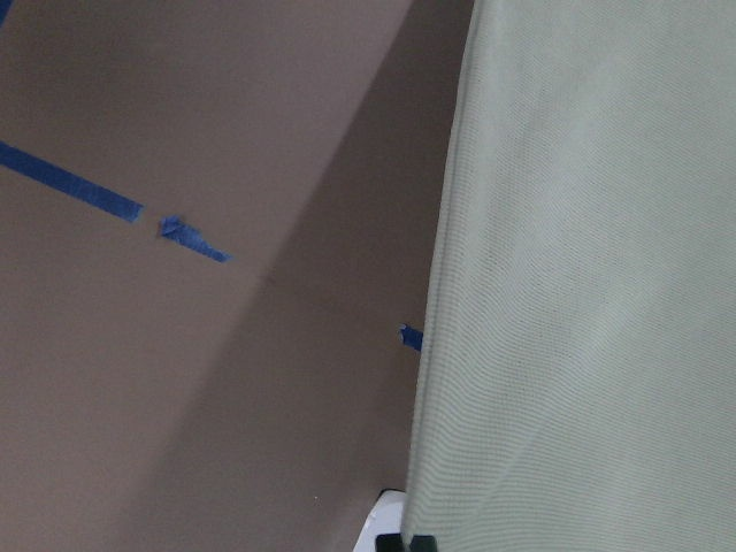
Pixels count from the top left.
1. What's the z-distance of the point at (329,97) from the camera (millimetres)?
274 millimetres.
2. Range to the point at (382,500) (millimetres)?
302 millimetres.
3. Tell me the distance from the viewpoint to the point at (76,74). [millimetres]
249 millimetres.
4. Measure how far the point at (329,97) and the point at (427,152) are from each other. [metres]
0.059 metres.
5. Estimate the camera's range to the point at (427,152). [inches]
11.3 inches.
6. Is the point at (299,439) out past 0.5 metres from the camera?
No.
